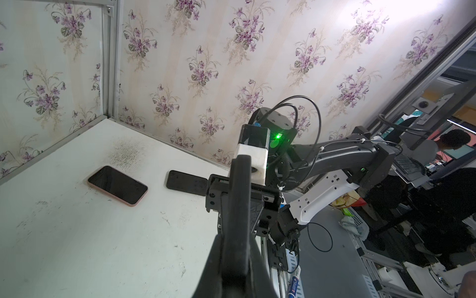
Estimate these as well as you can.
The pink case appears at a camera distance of 0.50 meters.
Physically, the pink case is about 0.15 meters in length.
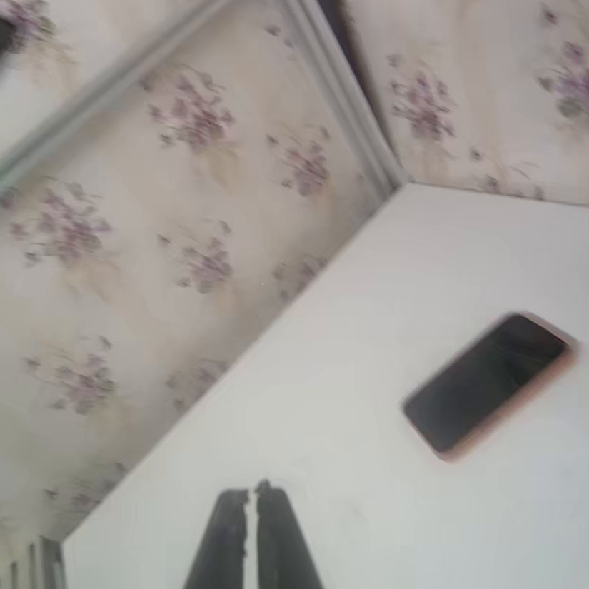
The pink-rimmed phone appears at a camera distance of 0.45 meters.
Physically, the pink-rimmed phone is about 0.16 meters in length.
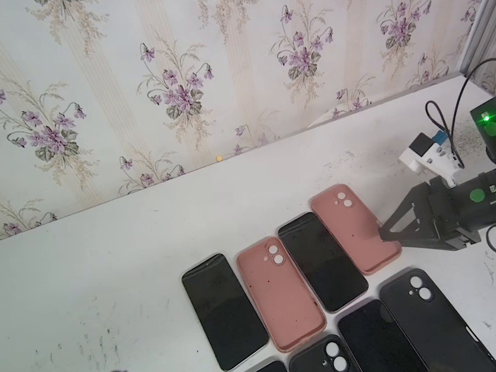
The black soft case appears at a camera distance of 0.39 meters.
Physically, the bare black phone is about 0.14 meters in length.
